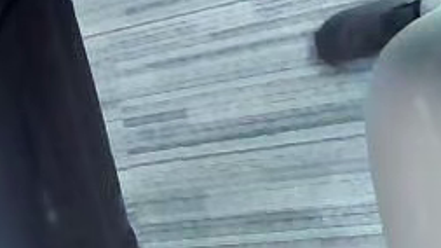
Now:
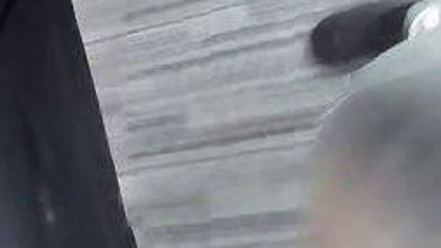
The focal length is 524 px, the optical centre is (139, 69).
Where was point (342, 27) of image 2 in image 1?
[347, 25]
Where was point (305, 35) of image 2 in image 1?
[310, 33]
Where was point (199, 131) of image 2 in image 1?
[200, 127]
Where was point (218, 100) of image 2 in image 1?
[221, 97]
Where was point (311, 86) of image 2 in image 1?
[315, 84]
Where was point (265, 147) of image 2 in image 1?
[268, 145]
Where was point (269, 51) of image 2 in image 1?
[273, 48]
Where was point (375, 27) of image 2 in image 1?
[378, 27]
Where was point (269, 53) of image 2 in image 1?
[273, 50]
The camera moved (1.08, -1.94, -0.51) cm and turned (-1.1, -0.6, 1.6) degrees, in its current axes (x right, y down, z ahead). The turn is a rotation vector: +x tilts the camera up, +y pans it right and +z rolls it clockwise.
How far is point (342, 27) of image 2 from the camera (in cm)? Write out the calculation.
Same point in image 1: (347, 25)
Lens distortion: small
Corrected for the turn = (347, 25) rotated by (1.1, 0.6, -1.6) degrees = (352, 9)
Parallax in y = 9 - 27 = -18 px
Pixels from centre = 9 - 69 = -60 px
Depth = (focal length * move down - pixels from centre * move ahead) / parallax = (524 * (-1.94) - (-60) * (-0.51)) / (-18) = (-1016.56 - 30.6) / (-18) = -1047.16 / (-18) = 58.2 cm
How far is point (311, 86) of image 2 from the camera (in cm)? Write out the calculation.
Same point in image 1: (315, 84)
Lens distortion: small
Corrected for the turn = (315, 84) rotated by (1.1, 0.6, -1.6) degrees = (321, 69)
Parallax in y = 69 - 86 = -17 px
Pixels from centre = 69 - 69 = 0 px
Depth = (focal length * move down - pixels from centre * move ahead) / parallax = (524 * (-1.94) - 0 * (-0.51)) / (-17) = (-1016.56 - 0) / (-17) = -1016.56 / (-17) = 59.8 cm
